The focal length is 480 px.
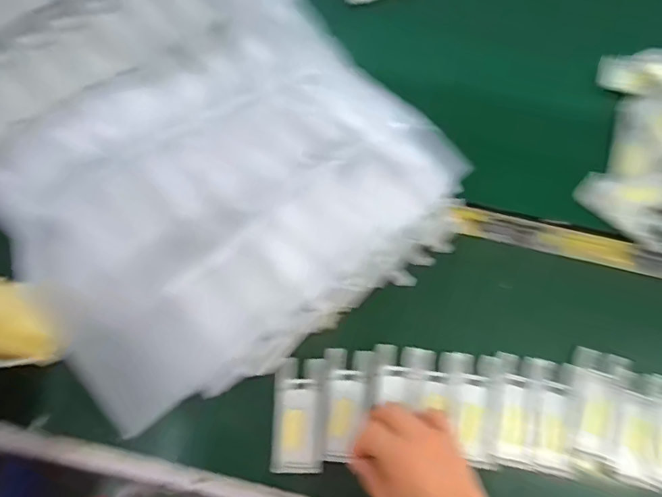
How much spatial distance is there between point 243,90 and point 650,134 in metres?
0.47

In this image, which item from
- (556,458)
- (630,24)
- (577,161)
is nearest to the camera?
(556,458)

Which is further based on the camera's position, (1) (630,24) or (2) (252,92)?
(1) (630,24)

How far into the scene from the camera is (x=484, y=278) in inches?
23.35

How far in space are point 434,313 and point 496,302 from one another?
7.8 centimetres

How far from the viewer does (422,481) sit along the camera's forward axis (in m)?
0.37

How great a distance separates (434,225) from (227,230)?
207 millimetres

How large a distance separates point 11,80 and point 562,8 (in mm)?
620

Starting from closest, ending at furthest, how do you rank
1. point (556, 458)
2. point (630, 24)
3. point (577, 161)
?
point (556, 458) → point (577, 161) → point (630, 24)

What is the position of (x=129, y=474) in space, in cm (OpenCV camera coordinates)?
(-19.3, 21.7, 45.8)

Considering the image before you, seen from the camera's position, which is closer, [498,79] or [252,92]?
[252,92]

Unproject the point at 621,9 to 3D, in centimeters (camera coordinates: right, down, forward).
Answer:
(44.0, -36.1, 72.3)

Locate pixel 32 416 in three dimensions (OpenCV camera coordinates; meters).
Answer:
(-0.300, 0.169, 0.480)

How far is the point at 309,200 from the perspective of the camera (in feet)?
1.53

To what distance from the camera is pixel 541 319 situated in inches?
22.38

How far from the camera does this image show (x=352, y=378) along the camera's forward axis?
491 mm

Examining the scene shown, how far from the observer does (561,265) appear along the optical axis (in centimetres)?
55.7

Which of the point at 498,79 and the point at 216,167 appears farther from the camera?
the point at 498,79

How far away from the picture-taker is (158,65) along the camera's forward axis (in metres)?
0.50

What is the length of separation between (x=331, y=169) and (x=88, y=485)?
982mm

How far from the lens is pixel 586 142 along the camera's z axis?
57.2 centimetres

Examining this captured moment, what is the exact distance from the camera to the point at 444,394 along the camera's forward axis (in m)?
0.48

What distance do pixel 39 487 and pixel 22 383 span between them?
26.68 inches
